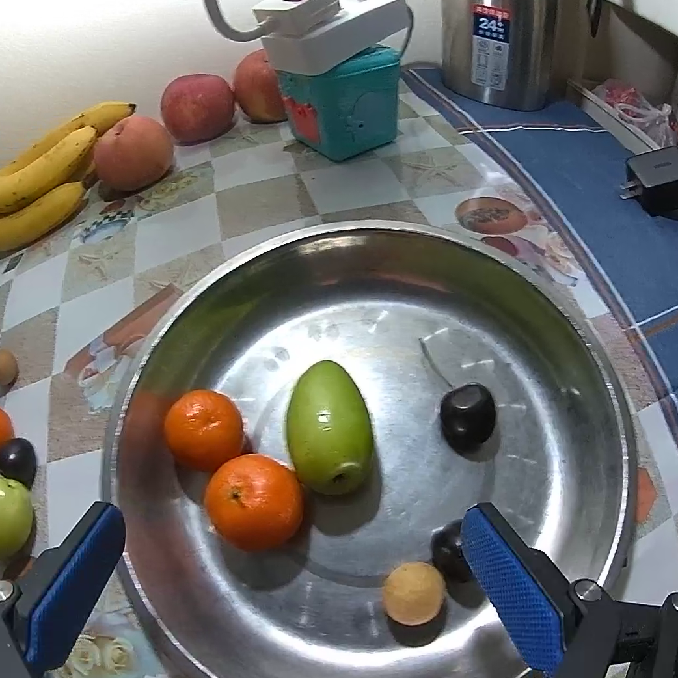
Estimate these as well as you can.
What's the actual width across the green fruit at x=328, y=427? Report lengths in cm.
about 3.4 centimetres
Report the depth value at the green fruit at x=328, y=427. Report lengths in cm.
about 15.1 centimetres
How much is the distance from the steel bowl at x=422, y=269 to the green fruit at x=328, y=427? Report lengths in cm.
about 10.6 centimetres
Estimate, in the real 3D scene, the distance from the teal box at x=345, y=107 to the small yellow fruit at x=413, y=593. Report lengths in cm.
about 29.3 centimetres
